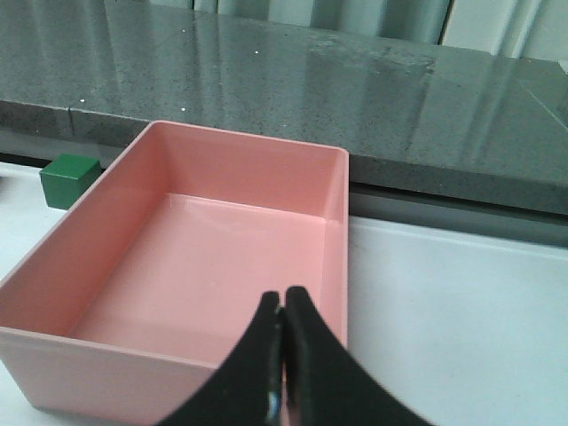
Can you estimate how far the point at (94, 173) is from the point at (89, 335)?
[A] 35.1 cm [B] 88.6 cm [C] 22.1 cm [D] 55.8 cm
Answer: [C] 22.1 cm
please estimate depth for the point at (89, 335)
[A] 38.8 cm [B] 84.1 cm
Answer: [A] 38.8 cm
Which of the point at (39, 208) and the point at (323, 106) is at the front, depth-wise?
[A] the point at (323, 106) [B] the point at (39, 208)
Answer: [B] the point at (39, 208)
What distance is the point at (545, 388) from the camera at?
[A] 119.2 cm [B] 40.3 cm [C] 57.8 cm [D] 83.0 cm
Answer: [B] 40.3 cm
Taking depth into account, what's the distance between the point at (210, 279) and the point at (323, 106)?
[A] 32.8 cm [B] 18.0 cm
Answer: [A] 32.8 cm
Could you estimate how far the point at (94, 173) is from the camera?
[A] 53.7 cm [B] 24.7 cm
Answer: [A] 53.7 cm
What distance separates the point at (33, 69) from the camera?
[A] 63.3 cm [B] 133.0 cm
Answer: [A] 63.3 cm
